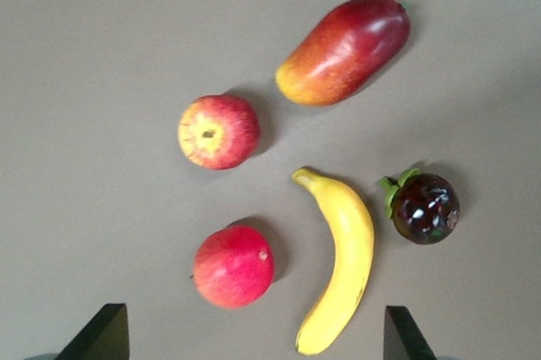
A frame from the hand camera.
Query: Is the closest approach of the TCP's axis to the banana within 0.03 meters?
(A) No
(B) Yes
Result: A
Query: Up or down, and how much, to bring the fingers in line with the apple in the wrist camera picture?
(A) up: 0.07 meters
(B) down: 0.07 meters
Result: A
Query: How far are you from the plain red fruit? Measure from the fingertips.
(A) 0.14 meters
(B) 0.24 meters
(C) 0.40 meters
Result: B
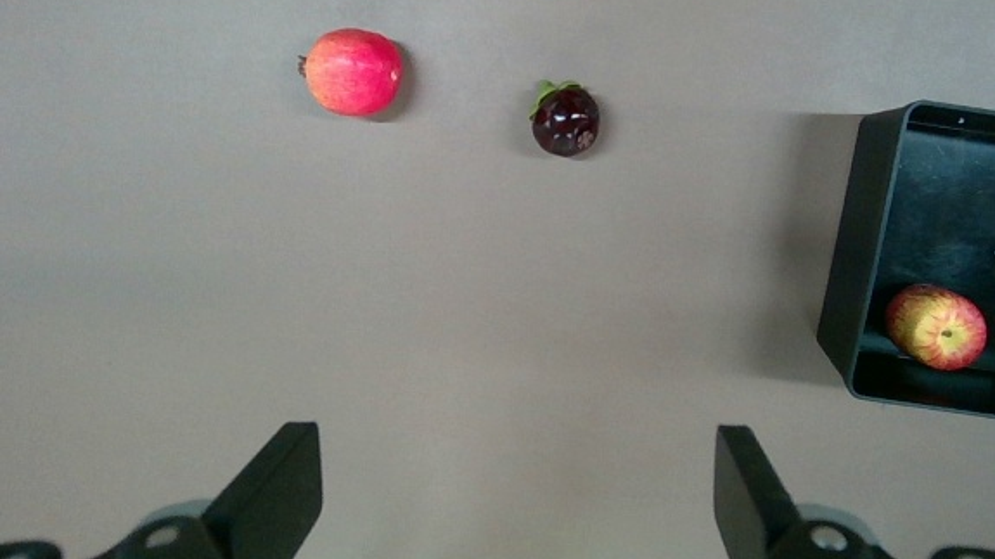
Query: How far are you from the box at (879, 236)? Measure from the fingertips.
(A) 0.74 meters
(B) 0.44 meters
Result: B
